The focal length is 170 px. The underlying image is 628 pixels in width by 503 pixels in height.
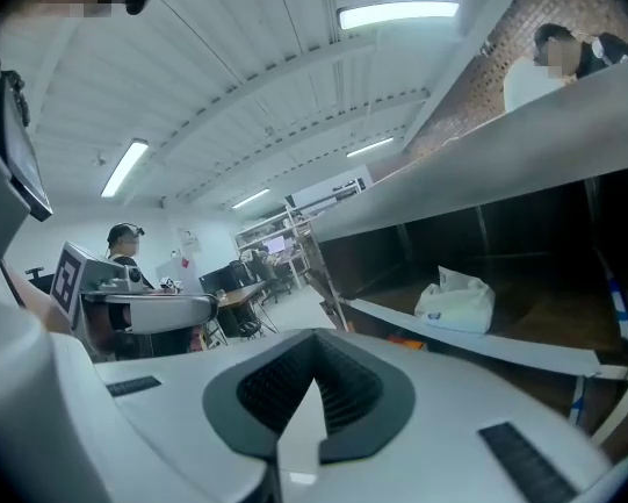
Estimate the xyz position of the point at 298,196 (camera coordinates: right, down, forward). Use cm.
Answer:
(-35.5, -126.5, 393.1)

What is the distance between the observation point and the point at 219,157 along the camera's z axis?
8.383 feet

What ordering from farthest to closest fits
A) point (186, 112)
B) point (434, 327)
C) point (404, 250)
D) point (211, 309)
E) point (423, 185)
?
point (186, 112), point (404, 250), point (434, 327), point (423, 185), point (211, 309)

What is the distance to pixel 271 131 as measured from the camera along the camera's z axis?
2.434 meters

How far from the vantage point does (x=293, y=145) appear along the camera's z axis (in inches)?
111.15

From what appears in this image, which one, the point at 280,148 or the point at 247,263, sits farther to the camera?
the point at 247,263

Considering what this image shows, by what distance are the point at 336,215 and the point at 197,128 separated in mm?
2293

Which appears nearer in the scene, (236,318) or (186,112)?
(186,112)

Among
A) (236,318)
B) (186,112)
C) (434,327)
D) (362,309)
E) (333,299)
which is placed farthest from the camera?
(236,318)

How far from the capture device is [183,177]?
8.510 ft

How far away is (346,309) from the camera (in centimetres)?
63.2

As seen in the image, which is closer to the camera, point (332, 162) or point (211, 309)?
point (211, 309)

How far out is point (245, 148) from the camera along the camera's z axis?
2604 millimetres

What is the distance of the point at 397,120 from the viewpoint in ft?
9.648

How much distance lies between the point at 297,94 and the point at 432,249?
2.472 meters

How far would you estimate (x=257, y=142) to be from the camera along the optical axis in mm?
2576

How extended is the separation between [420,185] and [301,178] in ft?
12.879

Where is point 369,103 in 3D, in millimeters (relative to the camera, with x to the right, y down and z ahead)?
(895, -2379, 2214)

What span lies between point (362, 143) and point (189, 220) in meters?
4.193

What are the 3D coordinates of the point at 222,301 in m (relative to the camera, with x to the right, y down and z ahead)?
(-0.989, 0.547, 1.753)

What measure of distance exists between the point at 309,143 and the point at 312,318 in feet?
10.070

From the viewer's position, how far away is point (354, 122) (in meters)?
2.671

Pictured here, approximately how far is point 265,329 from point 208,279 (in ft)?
3.651
